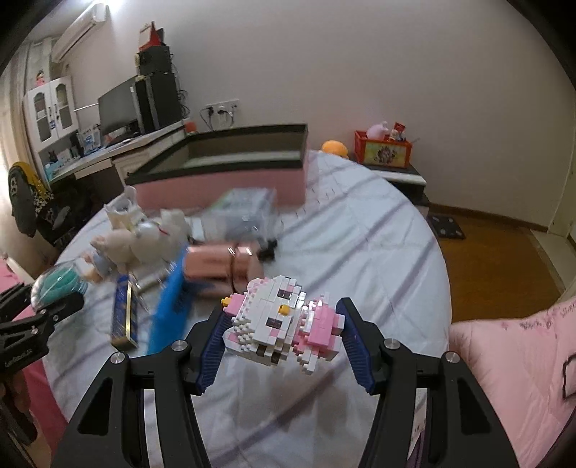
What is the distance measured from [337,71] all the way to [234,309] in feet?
4.668

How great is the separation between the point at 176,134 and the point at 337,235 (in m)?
1.358

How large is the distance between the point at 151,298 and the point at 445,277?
266 mm

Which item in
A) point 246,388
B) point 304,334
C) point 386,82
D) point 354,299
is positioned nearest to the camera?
point 304,334

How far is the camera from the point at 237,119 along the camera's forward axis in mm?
1265

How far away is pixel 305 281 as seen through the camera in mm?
175

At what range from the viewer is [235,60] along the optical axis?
989 mm

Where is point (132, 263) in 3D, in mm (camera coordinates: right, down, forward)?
(-165, 19, 203)

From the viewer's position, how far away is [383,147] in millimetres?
1065

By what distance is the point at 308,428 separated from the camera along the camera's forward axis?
0.090 meters

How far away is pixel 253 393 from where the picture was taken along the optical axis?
0.110 meters

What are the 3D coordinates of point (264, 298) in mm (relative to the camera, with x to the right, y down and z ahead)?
(-8, 23, 96)

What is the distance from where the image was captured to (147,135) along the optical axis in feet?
3.148

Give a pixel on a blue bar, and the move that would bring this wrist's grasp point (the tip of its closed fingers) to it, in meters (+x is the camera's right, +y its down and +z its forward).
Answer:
[169, 310], offset (-0.081, 0.008, 0.009)

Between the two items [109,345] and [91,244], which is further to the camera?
[91,244]

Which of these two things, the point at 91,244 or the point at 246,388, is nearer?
the point at 246,388

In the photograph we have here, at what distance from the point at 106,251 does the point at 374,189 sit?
34.0 cm

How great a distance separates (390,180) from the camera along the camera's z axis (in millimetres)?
1029
